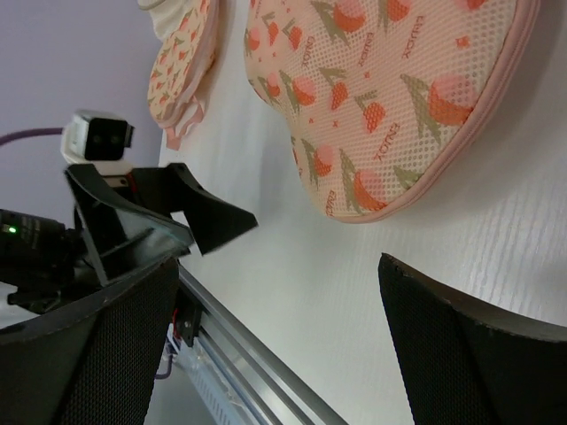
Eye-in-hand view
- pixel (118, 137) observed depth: 32.0 centimeters
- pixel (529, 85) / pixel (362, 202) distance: 10.5 centimeters
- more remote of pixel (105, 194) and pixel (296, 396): pixel (296, 396)
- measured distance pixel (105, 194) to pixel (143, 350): 18.2 centimeters
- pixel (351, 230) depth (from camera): 27.4 centimeters
